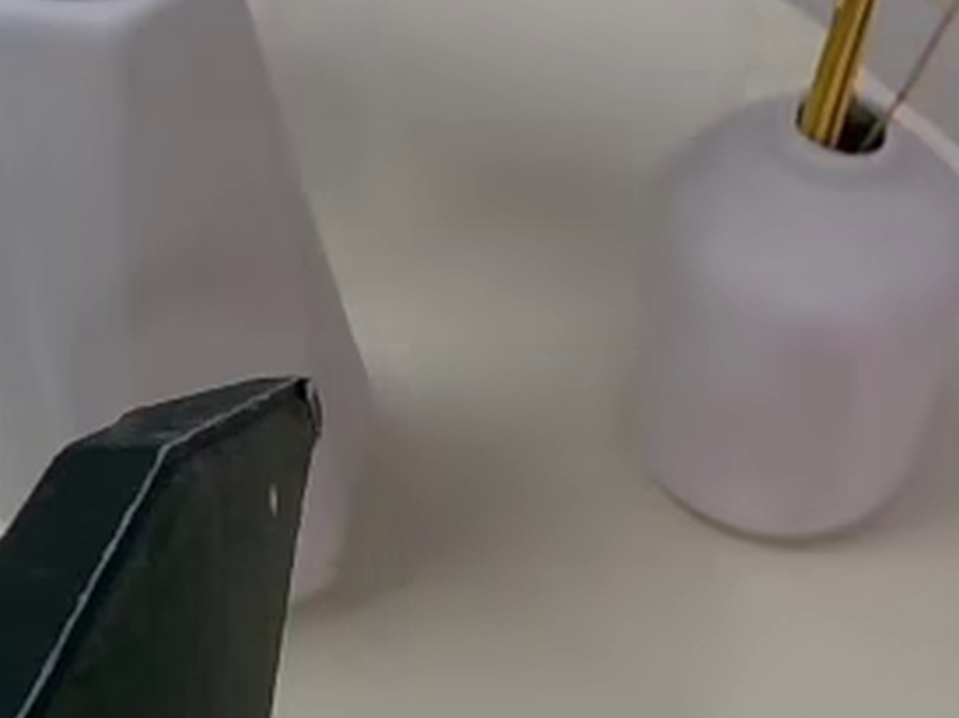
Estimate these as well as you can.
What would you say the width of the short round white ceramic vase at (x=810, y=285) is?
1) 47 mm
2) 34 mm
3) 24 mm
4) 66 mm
4) 66 mm
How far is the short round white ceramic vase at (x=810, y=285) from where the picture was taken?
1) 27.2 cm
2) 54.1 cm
1) 27.2 cm
